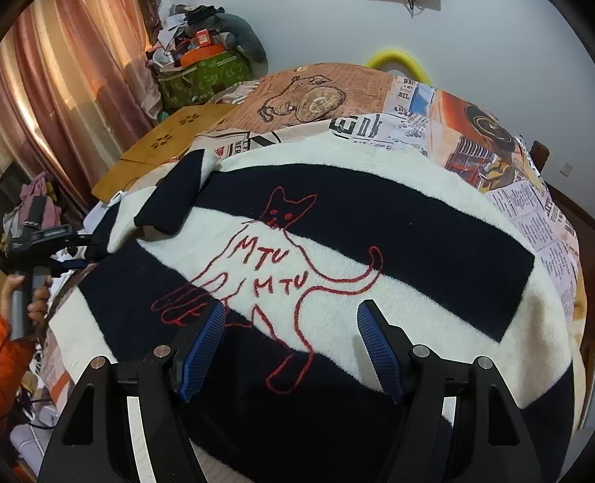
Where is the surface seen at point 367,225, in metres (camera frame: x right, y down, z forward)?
(0.063, -0.015, 0.209)

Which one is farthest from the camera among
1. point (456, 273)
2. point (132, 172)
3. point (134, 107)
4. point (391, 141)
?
point (134, 107)

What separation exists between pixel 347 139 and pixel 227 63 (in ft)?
4.58

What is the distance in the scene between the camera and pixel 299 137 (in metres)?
0.38

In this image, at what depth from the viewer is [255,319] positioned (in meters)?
0.17

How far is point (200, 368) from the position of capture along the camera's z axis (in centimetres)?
7.5

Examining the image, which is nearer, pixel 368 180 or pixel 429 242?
pixel 429 242

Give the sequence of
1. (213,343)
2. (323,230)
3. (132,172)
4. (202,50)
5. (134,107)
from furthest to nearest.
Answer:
(134,107) > (202,50) > (132,172) > (323,230) > (213,343)

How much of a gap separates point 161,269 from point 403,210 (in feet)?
0.78

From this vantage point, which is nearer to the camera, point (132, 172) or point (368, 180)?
point (368, 180)

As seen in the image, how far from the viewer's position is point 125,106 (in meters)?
1.10

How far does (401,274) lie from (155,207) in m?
0.29

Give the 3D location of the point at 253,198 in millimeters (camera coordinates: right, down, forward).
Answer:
(-51, -50, 267)

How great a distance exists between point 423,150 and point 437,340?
25.6cm

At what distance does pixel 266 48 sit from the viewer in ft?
3.96

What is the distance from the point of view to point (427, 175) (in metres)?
0.23

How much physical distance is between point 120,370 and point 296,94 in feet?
2.15

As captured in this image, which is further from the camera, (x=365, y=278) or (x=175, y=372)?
(x=365, y=278)

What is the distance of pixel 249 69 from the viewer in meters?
1.37

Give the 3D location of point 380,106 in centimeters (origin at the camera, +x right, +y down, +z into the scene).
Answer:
(19.0, -30.6, 45.2)

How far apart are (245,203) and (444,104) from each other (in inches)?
21.55

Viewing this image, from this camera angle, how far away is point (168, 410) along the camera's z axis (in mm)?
46

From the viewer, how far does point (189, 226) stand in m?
0.26
